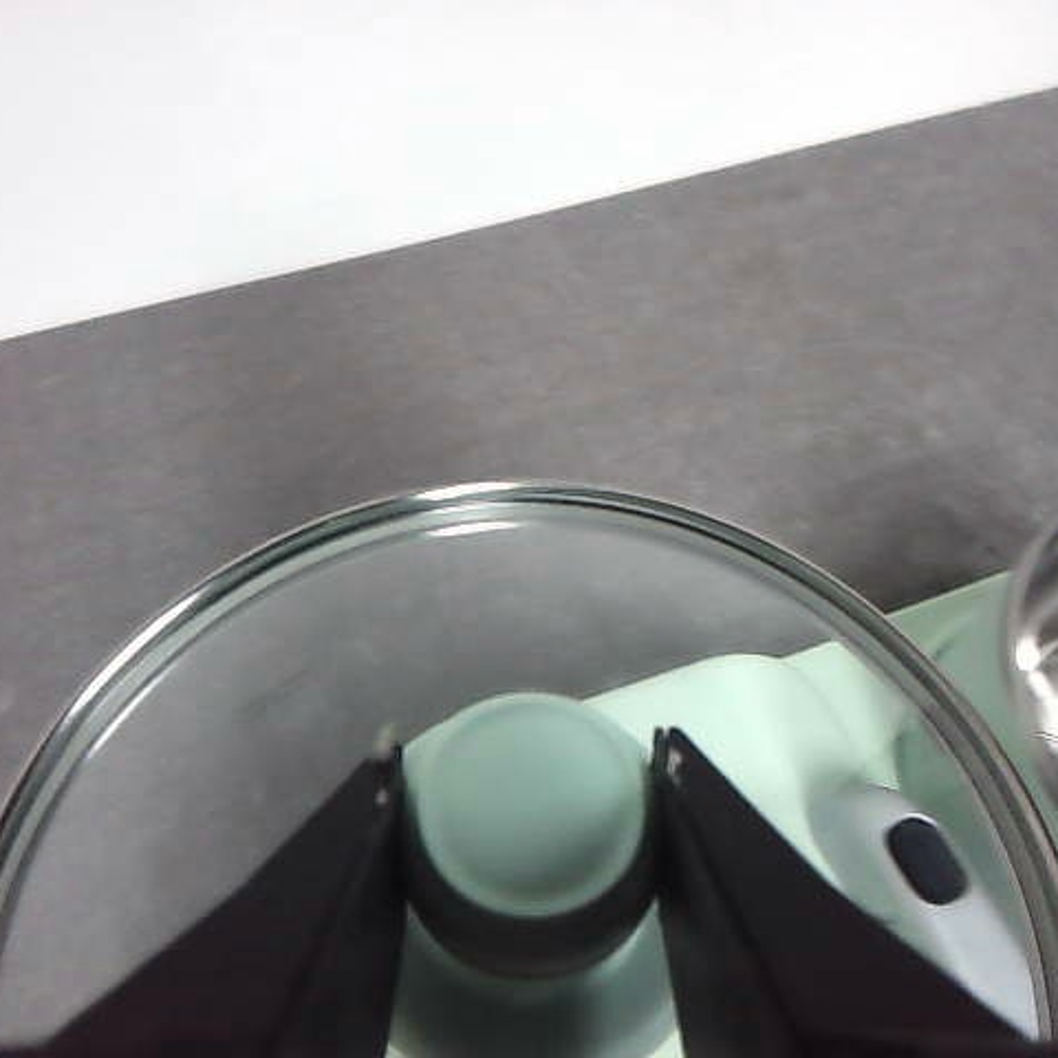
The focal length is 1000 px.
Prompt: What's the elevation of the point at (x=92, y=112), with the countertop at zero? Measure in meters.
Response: 0.113 meters

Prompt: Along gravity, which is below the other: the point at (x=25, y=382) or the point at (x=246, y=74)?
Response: the point at (x=25, y=382)

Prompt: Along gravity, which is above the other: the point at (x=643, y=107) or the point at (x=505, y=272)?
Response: the point at (x=643, y=107)

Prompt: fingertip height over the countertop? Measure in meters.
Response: 0.275 meters

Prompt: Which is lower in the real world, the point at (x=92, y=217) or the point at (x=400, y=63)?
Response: the point at (x=92, y=217)

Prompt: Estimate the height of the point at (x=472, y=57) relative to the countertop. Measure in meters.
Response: 0.104 meters

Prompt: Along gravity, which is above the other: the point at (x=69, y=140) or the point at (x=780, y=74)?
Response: the point at (x=69, y=140)

